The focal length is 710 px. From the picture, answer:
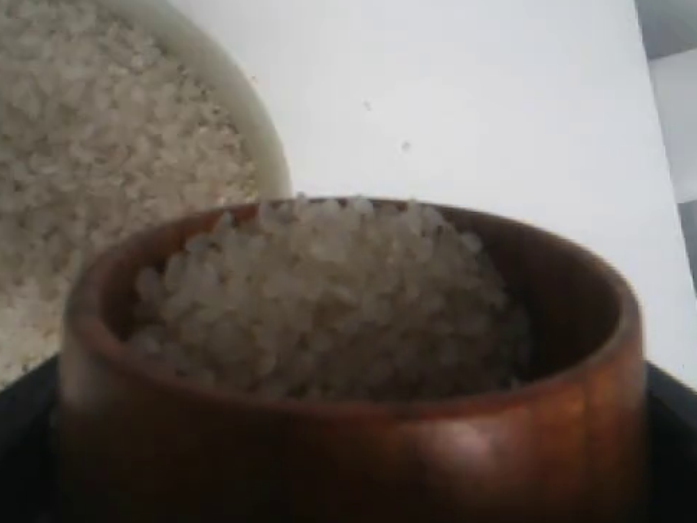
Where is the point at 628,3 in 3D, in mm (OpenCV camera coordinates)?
(165, -153, 417)

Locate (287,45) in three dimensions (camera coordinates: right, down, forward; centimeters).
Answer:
(-2.5, -8.7, 28.3)

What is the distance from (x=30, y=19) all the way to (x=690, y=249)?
40.1 centimetres

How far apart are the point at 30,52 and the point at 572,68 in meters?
0.283

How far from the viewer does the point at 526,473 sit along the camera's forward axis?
71 mm

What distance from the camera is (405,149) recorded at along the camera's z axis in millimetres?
305

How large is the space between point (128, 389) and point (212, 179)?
0.468ft

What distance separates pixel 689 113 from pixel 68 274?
34.7 cm

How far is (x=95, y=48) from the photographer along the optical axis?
197mm

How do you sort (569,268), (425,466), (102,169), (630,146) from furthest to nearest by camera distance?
(630,146)
(102,169)
(569,268)
(425,466)

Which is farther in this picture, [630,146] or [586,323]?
[630,146]

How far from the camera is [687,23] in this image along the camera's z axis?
1.328ft

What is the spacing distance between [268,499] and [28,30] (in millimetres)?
169

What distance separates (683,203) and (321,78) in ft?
0.848

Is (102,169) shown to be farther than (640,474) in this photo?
Yes

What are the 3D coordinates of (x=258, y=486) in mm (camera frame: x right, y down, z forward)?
(-8, 20, 66)

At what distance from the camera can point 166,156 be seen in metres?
0.202

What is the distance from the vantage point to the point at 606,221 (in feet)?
1.211

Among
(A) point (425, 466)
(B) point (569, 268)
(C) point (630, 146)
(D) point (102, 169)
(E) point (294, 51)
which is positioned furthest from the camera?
(C) point (630, 146)

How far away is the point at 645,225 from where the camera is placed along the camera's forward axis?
385mm

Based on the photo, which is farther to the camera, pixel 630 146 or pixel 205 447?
pixel 630 146

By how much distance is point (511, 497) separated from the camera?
0.232 ft

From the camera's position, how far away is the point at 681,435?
8.5cm
